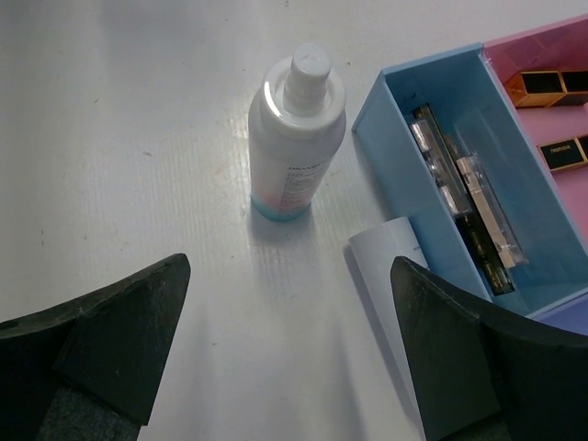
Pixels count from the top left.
Operator: What's the fingertip-to-target distance if the target is the bottle?
Robot: about 6.0 cm
